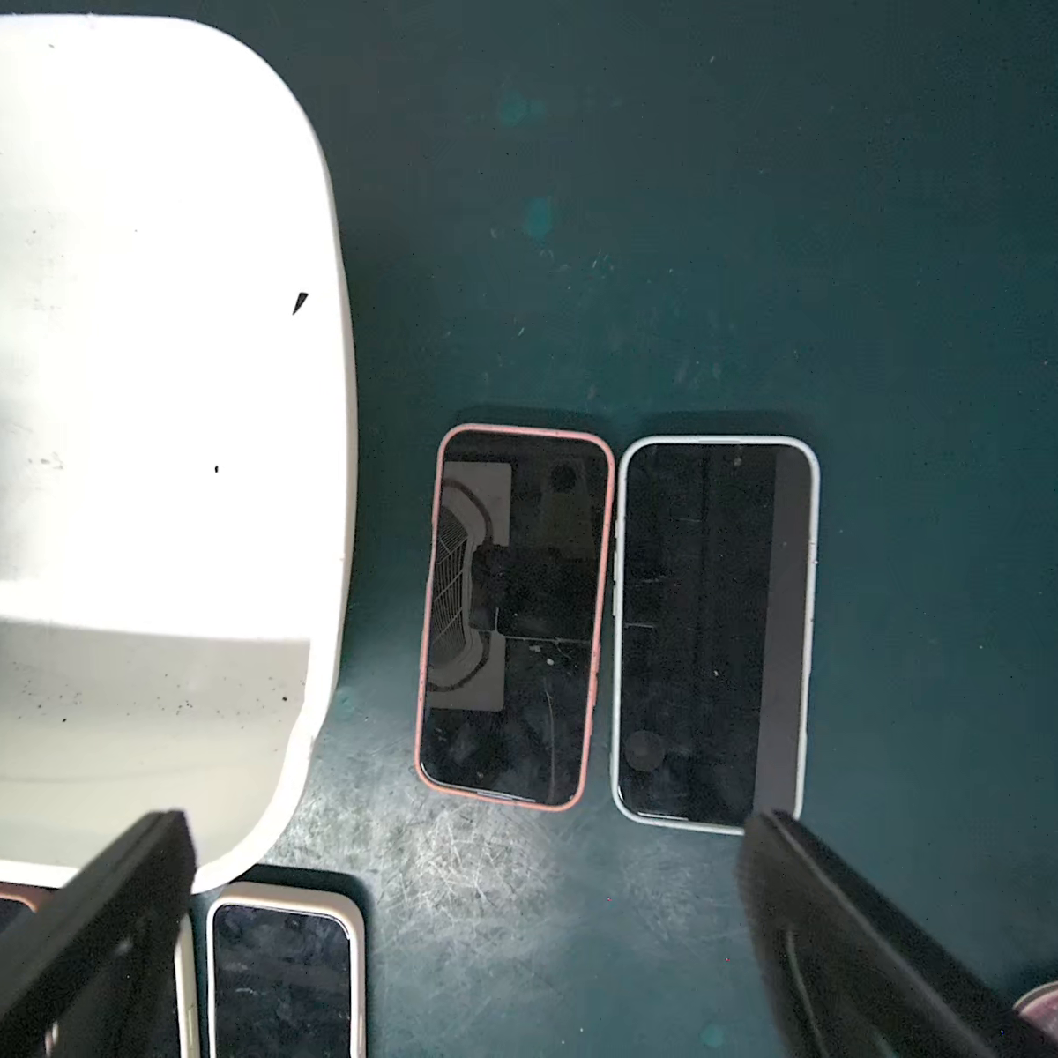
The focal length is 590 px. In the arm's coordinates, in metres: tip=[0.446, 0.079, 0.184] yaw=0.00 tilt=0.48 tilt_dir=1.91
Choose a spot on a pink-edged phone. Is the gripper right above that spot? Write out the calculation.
Pink-edged phone: at (510, 614)
Where the gripper would land: (517, 639)
Gap right in the picture: about -0.003 m
Gap up in the picture: about 0.010 m
Picture right, in the arm's axes = (cos(yaw), sin(yaw)) = (cos(0.00), sin(0.00)) = (1.000, 0.000)
Picture up, in the arm's axes = (-sin(yaw), cos(yaw)) = (0.000, 1.000)
Move = gap right * picture right + gap up * picture up = -0.003 * (1.000, 0.000) + 0.010 * (0.000, 1.000) = (-0.003, 0.010) m
Target = tip + move = (0.446, 0.079) + (-0.003, 0.010) = (0.443, 0.089) m
Length of the move = sqrt((-0.003)^2 + 0.010^2) = 0.010 m
Lined up (within 0.02 m)? 0.010 < 0.02, so yes
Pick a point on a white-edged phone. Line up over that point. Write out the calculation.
White-edged phone: at (713, 632)
Where the gripper would land: (517, 639)
Gap right in the picture: about 0.081 m
Gap up in the picture: about 0.006 m
Picture right, in the arm's axes = (cos(yaw), sin(yaw)) = (cos(0.00), sin(0.00)) = (1.000, 0.000)
Picture up, in the arm's axes = (-sin(yaw), cos(yaw)) = (0.000, 1.000)
Move = gap right * picture right + gap up * picture up = 0.081 * (1.000, 0.000) + 0.006 * (0.000, 1.000) = (0.081, 0.006) m
Target = tip + move = (0.446, 0.079) + (0.081, 0.006) = (0.527, 0.085) m
Length of the move = sqrt(0.081^2 + 0.006^2) = 0.081 m
Already lined up (within 0.02 m)? 0.081 >= 0.02, so no
